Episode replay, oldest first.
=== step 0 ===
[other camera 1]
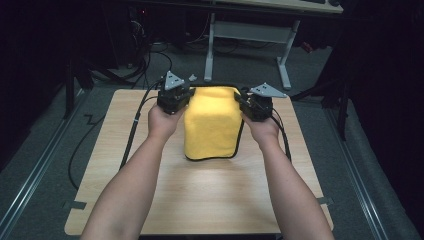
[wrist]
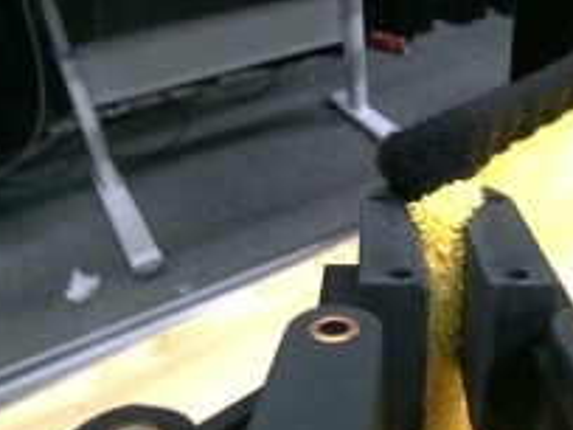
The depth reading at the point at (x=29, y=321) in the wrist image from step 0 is 1.32 m.
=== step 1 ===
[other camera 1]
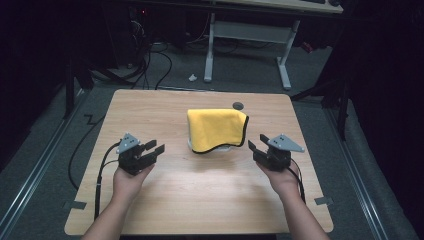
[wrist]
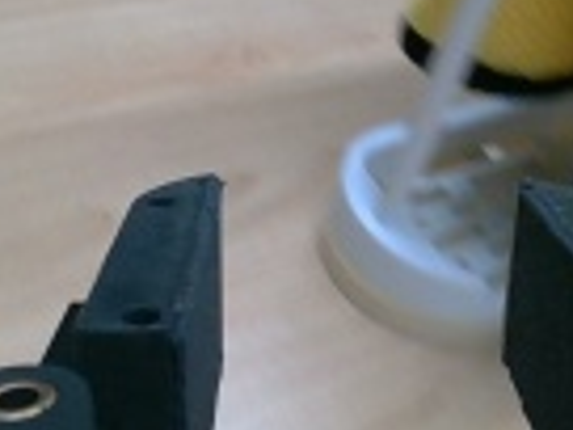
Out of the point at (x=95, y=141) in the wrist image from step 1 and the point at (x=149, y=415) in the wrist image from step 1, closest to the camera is the point at (x=149, y=415) in the wrist image from step 1.
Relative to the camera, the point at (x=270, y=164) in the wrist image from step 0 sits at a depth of 1.65 m.
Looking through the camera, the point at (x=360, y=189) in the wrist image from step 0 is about 1.52 m away.
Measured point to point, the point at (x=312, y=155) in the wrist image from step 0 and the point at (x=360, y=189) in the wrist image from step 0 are 0.20 m apart.
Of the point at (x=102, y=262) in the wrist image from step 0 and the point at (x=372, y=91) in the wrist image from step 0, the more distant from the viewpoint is the point at (x=372, y=91) in the wrist image from step 0.
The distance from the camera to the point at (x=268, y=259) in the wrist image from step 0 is 1.36 m.
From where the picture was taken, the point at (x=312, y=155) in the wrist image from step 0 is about 1.66 m away.
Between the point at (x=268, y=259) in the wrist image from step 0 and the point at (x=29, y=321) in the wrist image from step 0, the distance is 0.49 m.
